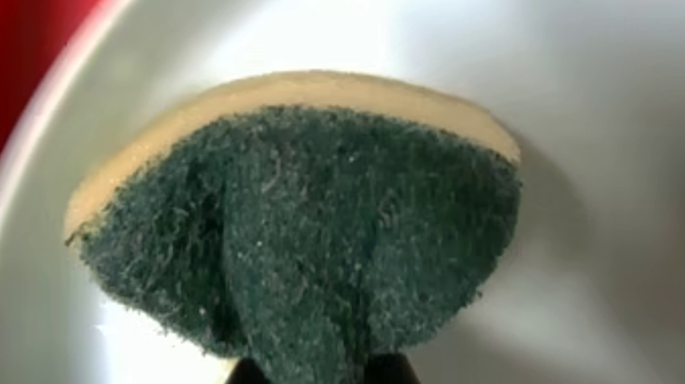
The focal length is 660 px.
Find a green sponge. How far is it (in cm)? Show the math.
Location: (297, 220)
Edge pixels: (211, 350), (377, 80)
Apparent size = √((377 - 211)² + (350 - 80)²) = 317 px
True size ≈ 4.5 cm
Depth = focal length × true size / apparent size = 660 × 4.5 / 317 = 9.4 cm
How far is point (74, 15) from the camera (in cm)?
9.9
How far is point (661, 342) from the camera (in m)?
0.108
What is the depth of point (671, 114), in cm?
10.5
